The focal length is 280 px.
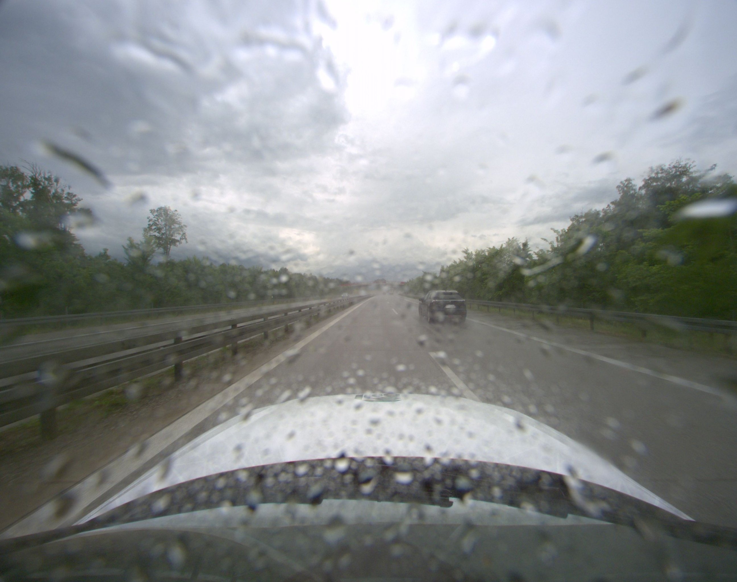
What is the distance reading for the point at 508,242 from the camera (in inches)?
949

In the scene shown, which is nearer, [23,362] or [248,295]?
[23,362]

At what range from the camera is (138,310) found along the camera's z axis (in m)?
22.6

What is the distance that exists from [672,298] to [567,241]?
738 centimetres

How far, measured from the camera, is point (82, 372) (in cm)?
315

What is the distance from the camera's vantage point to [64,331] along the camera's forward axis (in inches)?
536

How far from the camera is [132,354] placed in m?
4.57

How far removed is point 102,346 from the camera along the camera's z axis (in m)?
3.59

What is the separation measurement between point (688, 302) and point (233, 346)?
1507 centimetres

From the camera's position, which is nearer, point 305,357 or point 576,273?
point 305,357

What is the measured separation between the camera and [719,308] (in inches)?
349

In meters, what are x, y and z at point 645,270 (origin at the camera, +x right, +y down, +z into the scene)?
(10.37, -0.70, 10.52)

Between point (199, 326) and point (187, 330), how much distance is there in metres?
0.35

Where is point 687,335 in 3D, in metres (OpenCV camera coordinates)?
(10.99, 1.58, 9.67)

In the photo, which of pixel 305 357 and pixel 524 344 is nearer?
pixel 305 357

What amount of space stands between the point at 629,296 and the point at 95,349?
55.9 feet

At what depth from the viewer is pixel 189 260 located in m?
28.9

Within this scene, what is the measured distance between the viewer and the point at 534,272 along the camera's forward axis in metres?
18.8

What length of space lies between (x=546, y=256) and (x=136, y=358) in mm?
19590

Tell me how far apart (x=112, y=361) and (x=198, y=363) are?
199 cm

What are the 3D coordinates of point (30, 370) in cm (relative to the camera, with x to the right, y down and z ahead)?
(-356, 84, 286)

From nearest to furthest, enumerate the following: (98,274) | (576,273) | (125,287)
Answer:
(576,273), (98,274), (125,287)

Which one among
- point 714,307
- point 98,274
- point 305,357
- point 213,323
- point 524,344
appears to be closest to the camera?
point 213,323
